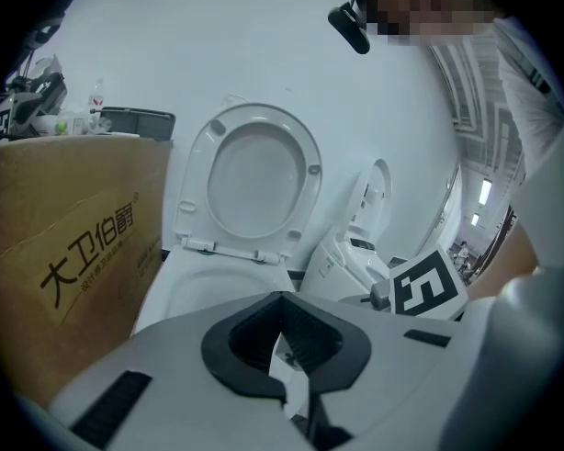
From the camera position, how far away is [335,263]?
0.670 meters

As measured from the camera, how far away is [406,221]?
1.230 meters

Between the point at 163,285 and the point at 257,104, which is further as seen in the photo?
the point at 257,104

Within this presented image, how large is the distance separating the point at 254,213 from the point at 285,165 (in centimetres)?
15.5

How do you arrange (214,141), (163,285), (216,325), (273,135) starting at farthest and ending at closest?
(273,135) > (214,141) > (163,285) > (216,325)

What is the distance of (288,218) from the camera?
393mm

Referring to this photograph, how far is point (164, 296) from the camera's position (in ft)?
0.692

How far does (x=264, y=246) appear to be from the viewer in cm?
41.1

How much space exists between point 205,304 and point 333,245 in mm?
641

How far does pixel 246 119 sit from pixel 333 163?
1.883 ft

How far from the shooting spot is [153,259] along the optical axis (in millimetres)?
524

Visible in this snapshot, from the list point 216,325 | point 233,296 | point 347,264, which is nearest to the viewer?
point 216,325

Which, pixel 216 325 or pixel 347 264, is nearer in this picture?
pixel 216 325

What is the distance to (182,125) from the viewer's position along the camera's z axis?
42.7 cm

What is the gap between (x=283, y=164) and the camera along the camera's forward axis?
35.5 cm

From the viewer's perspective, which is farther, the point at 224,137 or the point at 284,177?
the point at 284,177

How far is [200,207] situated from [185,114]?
18.69 inches

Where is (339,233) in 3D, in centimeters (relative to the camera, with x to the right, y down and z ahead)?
(30.8, 4.5, 71.5)

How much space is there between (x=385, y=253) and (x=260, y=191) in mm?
1590

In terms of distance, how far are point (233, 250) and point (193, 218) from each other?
147 mm

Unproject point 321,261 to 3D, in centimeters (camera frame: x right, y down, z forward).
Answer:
(22.6, 20.3, 75.9)

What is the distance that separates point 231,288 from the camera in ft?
1.327

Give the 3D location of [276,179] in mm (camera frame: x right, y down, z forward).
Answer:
(-13, -125, 364)
